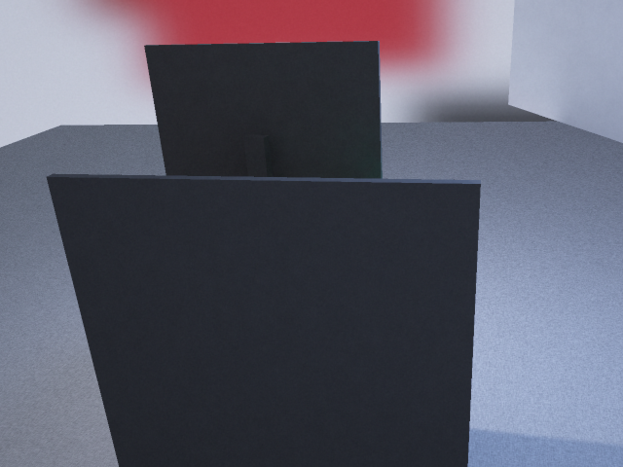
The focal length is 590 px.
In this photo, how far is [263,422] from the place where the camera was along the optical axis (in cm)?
129.2

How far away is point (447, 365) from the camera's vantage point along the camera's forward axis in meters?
1.120

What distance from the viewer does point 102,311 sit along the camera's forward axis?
1.280m

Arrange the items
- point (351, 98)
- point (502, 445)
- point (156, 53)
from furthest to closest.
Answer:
point (502, 445) > point (156, 53) > point (351, 98)

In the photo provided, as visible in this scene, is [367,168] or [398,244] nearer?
[398,244]

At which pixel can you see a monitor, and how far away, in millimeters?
(269, 109), 1384 millimeters

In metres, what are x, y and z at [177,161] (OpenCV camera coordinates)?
(-0.351, -0.188, 1.570)

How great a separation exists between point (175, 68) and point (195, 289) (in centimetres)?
58.7

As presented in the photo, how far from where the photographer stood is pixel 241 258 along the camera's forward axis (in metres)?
1.139

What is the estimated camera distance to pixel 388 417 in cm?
120.3

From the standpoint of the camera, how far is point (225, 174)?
1.514 m

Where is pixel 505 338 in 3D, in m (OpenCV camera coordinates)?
(0.794, 0.427, 2.417)

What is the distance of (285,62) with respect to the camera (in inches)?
51.97

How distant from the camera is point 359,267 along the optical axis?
1084 millimetres

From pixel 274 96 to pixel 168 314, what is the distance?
0.541 m

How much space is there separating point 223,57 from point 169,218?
1.495ft

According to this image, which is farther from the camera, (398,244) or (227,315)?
(227,315)

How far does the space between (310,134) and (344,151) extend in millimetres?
90
